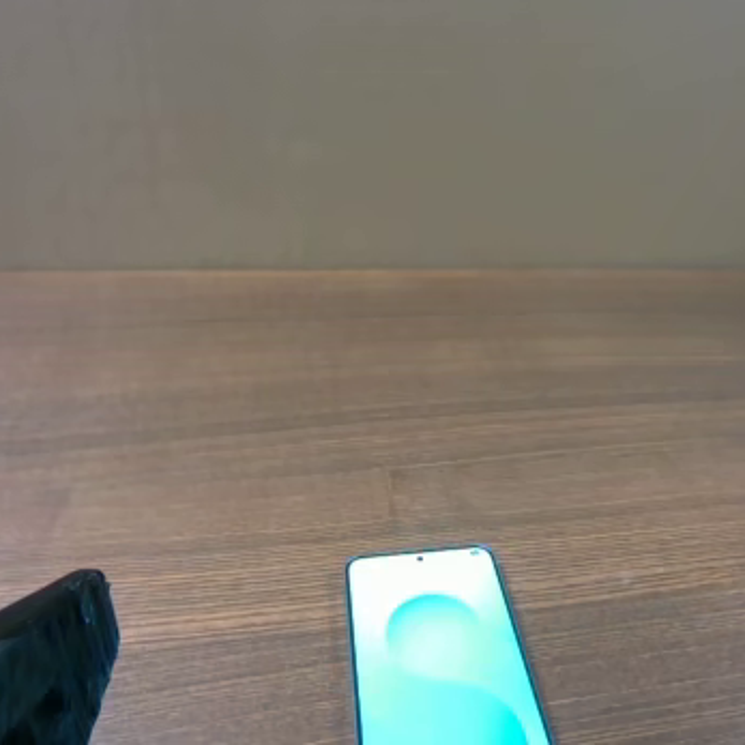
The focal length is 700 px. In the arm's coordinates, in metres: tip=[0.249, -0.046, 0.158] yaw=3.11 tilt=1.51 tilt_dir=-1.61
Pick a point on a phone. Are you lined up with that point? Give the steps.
Phone: at (441, 666)
Going straight down, the gripper lands: below the picture
Gap right in the picture: about 0.008 m
Gap up in the picture: about 0.113 m
Picture right, in the arm's axes = (cos(yaw), sin(yaw)) = (cos(3.11), sin(3.11)) = (-1.000, 0.032)
Picture up, in the arm's axes = (-sin(yaw), cos(yaw)) = (-0.032, -1.000)
Move = gap right * picture right + gap up * picture up = 0.008 * (-1.000, 0.032) + 0.113 * (-0.032, -1.000) = (-0.012, -0.113) m
New position = tip + move = (0.249, -0.046) + (-0.012, -0.113) = (0.237, -0.159) m
Length of the move = sqrt((-0.012)^2 + (-0.113)^2) = 0.114 m
Lined up (within 0.02 m)? 0.114 >= 0.02, so no
